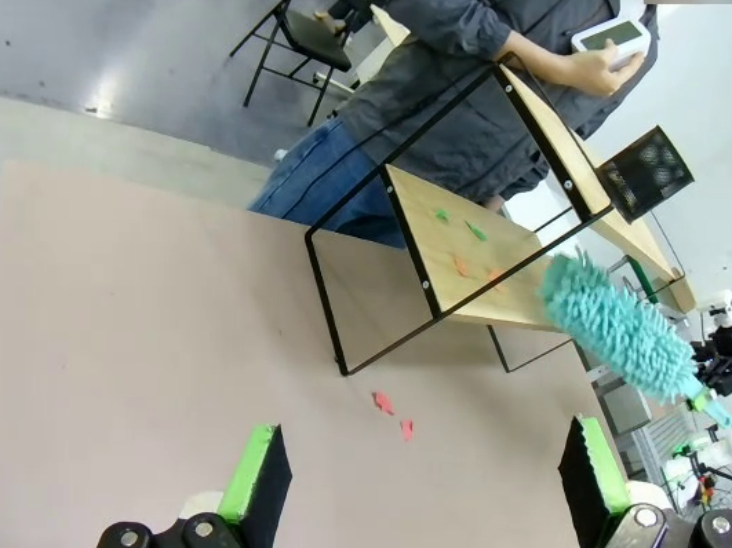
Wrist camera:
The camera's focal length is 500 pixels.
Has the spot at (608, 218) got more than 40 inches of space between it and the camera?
Nope
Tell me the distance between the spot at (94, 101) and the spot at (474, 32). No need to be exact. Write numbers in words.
Seventy-four inches
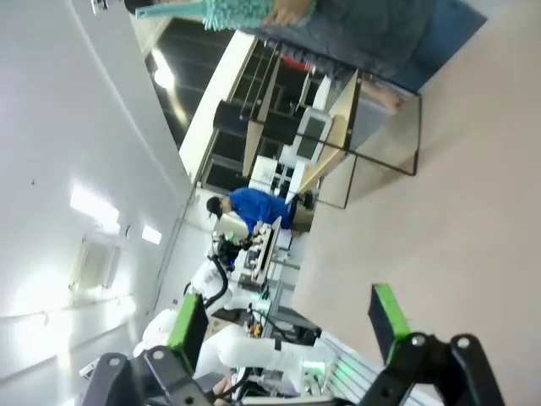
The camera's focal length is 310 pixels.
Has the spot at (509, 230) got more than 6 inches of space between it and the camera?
Yep
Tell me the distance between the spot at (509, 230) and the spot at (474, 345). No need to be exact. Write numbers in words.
Twelve inches
